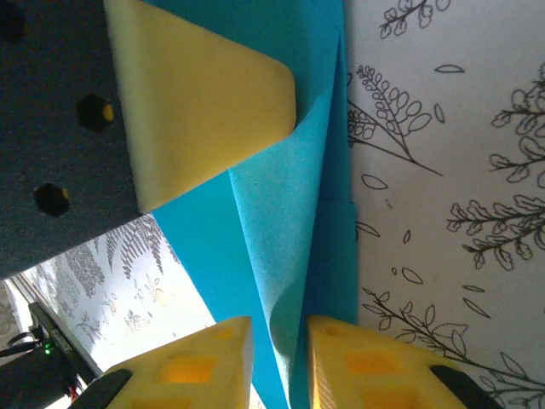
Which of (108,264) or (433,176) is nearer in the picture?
(433,176)

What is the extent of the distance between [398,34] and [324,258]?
0.055 m

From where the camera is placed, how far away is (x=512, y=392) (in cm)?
7.0

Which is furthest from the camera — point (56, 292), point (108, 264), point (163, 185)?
point (56, 292)

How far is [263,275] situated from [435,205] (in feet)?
0.164

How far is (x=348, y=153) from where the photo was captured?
3.13 inches

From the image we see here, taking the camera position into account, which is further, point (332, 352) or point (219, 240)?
point (219, 240)

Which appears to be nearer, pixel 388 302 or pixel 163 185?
pixel 163 185

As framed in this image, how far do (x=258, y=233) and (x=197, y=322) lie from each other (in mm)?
81

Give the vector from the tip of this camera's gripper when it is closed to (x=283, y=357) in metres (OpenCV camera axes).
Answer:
(0.001, 0.010, 0.005)

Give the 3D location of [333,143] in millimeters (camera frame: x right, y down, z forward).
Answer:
(14, -14, 79)

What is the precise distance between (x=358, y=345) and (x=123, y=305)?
18.7 centimetres

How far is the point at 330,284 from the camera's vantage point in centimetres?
9.0

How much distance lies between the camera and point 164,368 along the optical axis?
66 mm

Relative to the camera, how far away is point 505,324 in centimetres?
6.7

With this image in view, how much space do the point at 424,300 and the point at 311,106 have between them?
5.2cm

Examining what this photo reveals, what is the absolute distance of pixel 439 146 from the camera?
0.217ft

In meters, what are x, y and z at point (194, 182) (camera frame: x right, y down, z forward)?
(-0.015, -0.004, 0.062)

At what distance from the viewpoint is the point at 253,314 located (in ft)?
0.372

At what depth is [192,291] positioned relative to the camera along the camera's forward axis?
5.85 inches

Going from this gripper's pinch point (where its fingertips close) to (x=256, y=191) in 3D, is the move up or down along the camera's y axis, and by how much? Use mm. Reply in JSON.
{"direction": "up", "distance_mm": 39}

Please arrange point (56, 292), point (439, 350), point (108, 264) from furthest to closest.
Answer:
point (56, 292) > point (108, 264) > point (439, 350)

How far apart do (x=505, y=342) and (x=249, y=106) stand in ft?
0.236

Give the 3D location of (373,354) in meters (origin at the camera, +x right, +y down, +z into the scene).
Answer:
(0.021, 0.032, 0.071)

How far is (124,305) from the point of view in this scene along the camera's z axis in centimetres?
21.1

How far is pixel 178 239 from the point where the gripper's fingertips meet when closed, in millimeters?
56

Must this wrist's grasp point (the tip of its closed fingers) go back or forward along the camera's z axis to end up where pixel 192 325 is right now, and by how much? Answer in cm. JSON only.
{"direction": "forward", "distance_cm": 6.4}
